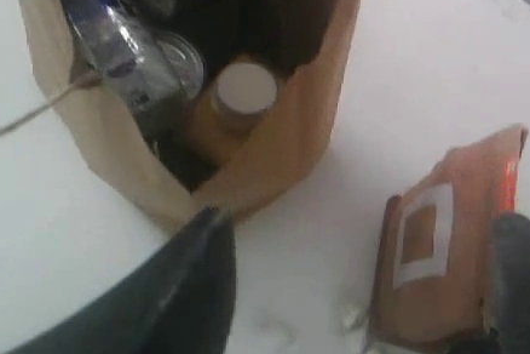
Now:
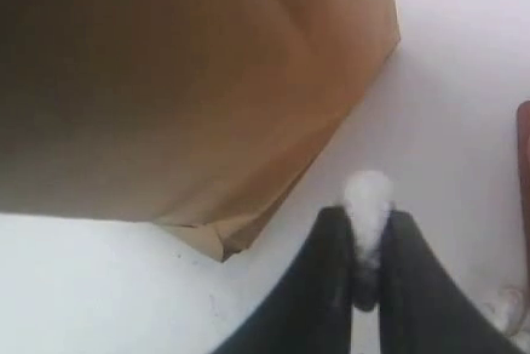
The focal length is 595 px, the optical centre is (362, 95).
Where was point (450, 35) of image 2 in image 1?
[361, 140]
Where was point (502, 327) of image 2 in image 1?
[349, 323]
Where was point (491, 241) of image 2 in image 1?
[355, 274]
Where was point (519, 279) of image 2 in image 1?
[365, 299]
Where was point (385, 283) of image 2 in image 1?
on the gripper
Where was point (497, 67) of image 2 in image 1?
[384, 167]
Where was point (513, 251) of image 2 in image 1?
[366, 282]
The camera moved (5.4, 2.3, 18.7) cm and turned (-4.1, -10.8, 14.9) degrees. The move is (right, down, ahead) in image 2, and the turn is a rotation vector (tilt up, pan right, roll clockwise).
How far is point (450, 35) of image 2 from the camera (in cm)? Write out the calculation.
Match in image 1: (361, 140)
Lens distortion: small
Without the rotation = (361, 140) rotated by (4.1, 10.8, -14.9) degrees = (479, 82)
Shift in y = 82 − 35 = 47 px
Pixels from centre = 82 − 95 = -13 px
Depth = (focal length × move down − pixels from centre × move ahead) / shift = (595 × 2.3 − (-13) × 18.7) / 47 = (1368.5 − (-243.1)) / 47 = 1611.6 / 47 = 34.3 cm
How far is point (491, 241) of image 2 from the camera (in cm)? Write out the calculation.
Match in image 1: (355, 274)
Lens distortion: small
Without the rotation = (355, 274) rotated by (4.1, 10.8, -14.9) degrees = (508, 213)
Shift in y = 213 − 241 = -28 px
Pixels from centre = 213 − 95 = 118 px
Depth = (focal length × move down − pixels from centre × move ahead) / shift = (595 × 2.3 − 118 × 18.7) / (-28) = (1368.5 − 2206.6) / (-28) = -838.1 / (-28) = 29.9 cm
